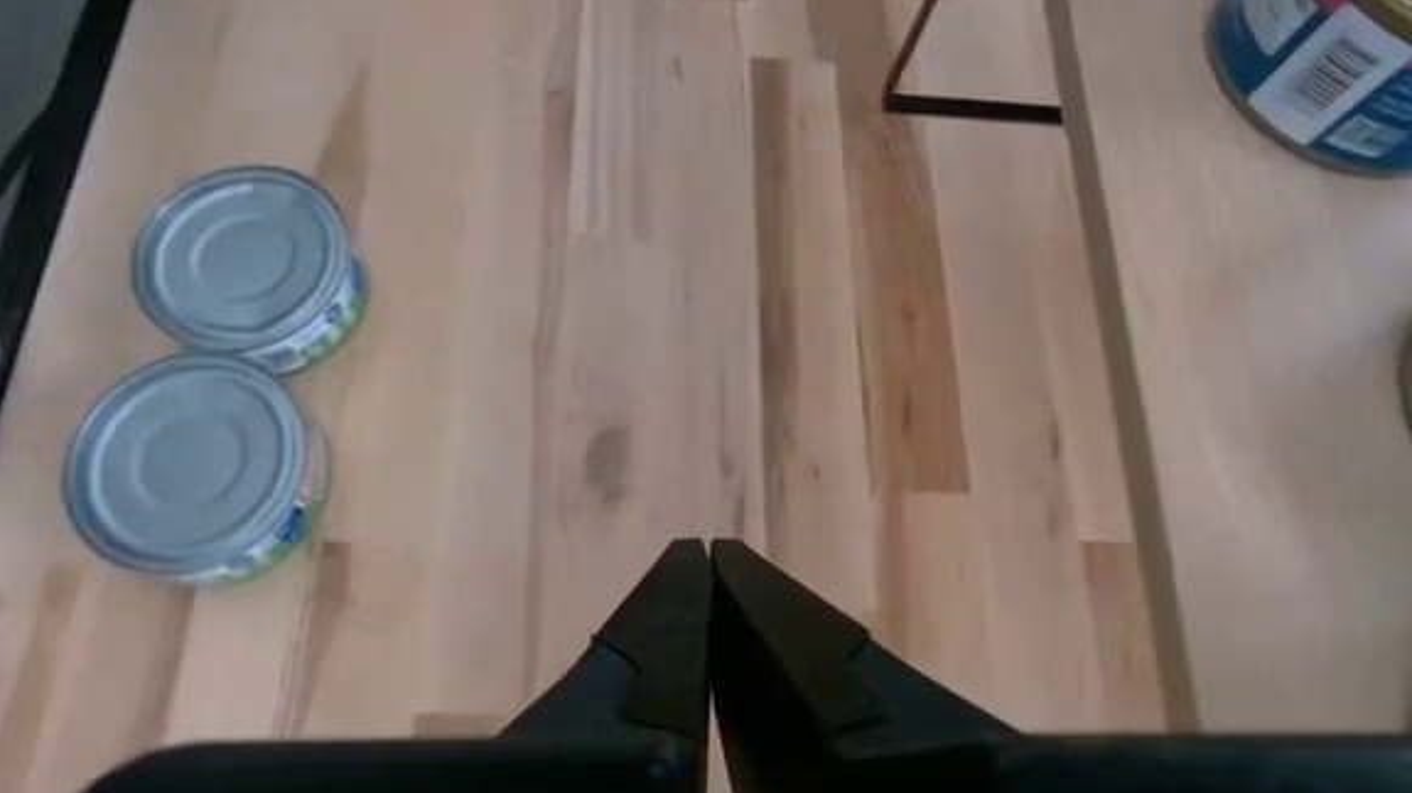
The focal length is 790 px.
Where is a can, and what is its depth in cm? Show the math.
Pixel: (251, 288)
Endpoints: (200, 177), (296, 368)
Span in pixels = sqrt((296 - 200)^2 + (368 - 177)^2) = 214 px
Physical span: about 9.0 cm
Depth = focal length * physical span / span in pixels = 790 * 9.0 / 214 = 33.2 cm
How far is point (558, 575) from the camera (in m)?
0.316
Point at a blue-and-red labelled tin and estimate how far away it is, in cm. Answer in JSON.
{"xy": [1310, 50], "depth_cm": 19.8}
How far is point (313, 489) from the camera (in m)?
0.305
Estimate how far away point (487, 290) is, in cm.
35.8
